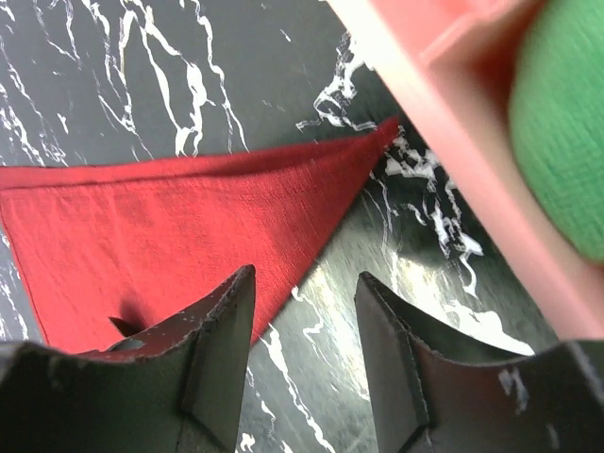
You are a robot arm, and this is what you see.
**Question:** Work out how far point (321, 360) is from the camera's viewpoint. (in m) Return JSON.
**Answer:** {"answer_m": 0.208}

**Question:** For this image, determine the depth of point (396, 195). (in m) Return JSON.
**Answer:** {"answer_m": 0.155}

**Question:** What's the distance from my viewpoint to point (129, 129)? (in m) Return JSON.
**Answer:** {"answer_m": 0.244}

